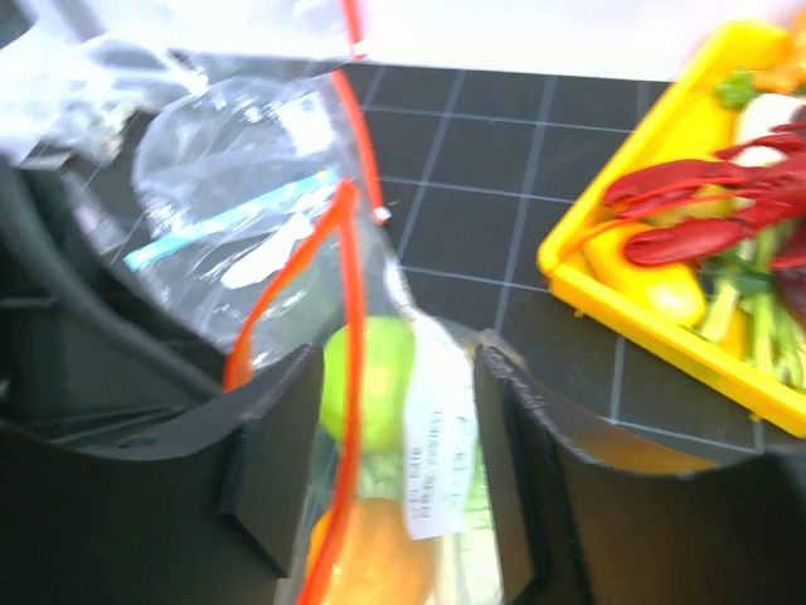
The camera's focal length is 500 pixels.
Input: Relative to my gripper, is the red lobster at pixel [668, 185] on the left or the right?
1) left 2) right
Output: 2) right
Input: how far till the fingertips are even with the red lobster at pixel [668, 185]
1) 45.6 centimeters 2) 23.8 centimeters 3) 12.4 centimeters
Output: 2) 23.8 centimeters
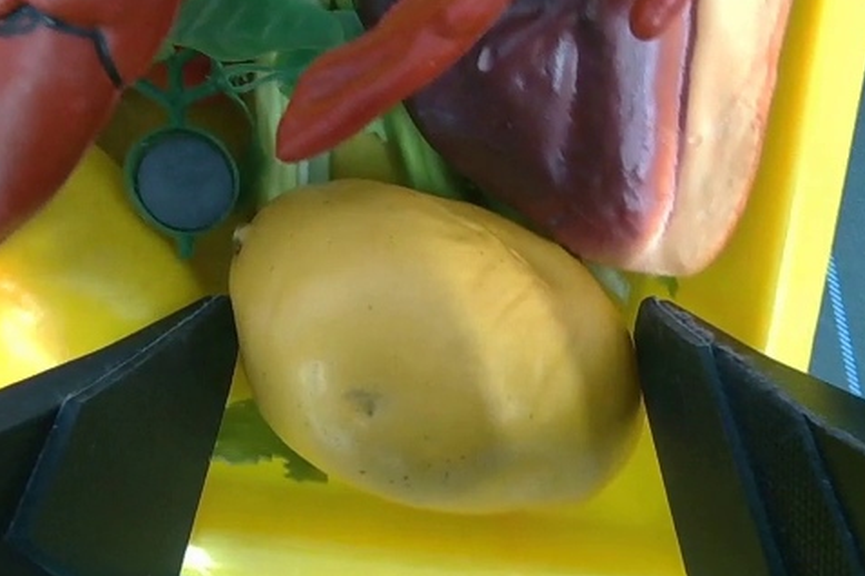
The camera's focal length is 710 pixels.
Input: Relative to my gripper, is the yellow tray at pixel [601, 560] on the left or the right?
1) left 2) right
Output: 2) right
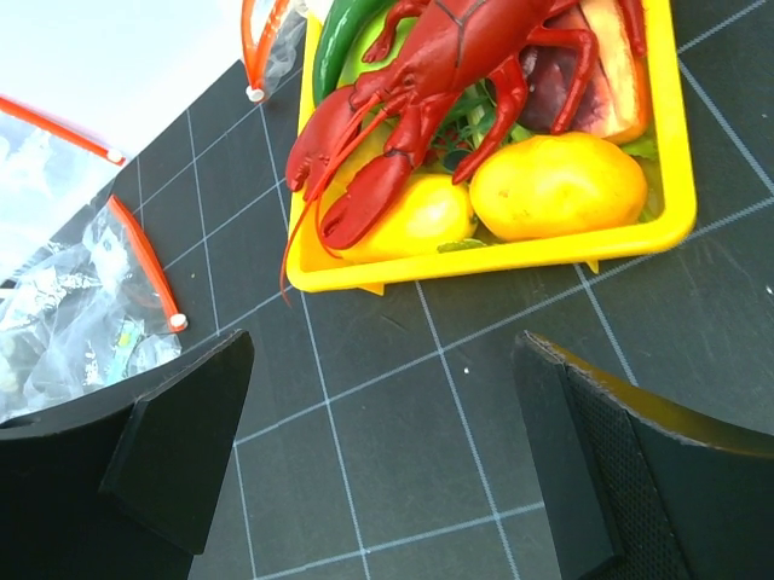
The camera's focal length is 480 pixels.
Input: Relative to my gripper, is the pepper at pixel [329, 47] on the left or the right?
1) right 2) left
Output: 2) left
